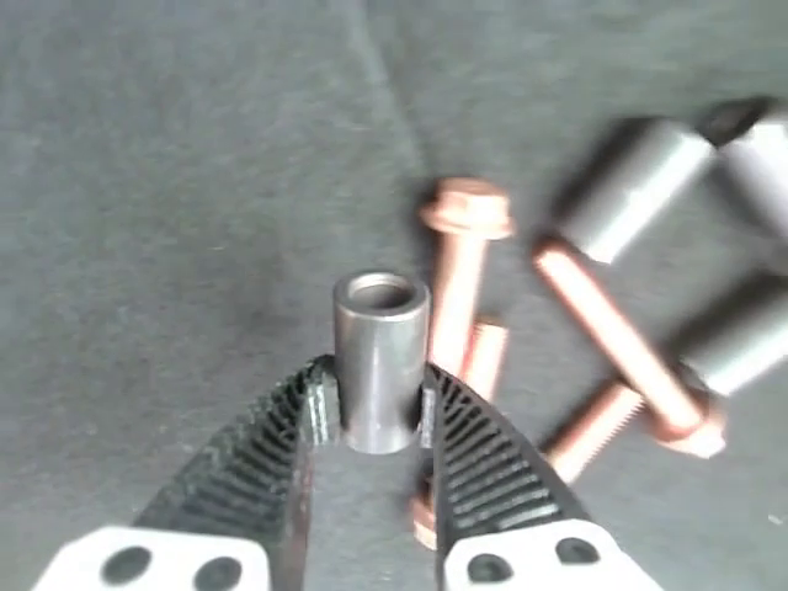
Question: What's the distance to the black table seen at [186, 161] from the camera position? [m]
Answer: 0.149

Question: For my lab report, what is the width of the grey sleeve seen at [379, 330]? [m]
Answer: 0.019

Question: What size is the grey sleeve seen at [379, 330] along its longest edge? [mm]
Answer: 41

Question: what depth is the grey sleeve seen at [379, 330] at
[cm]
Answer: 10.9

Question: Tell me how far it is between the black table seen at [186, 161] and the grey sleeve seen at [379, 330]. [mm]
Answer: 78

